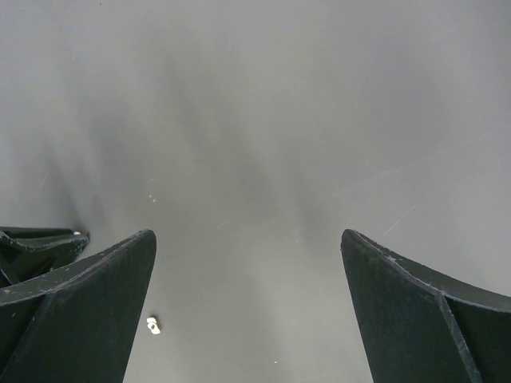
The loose nut at pixel 152,325 lies ahead of the gripper tips, along the gripper axis, by 1.1cm.
The lateral offset of the loose nut at pixel 152,325 from the gripper fingertips is 9.1cm to the left.
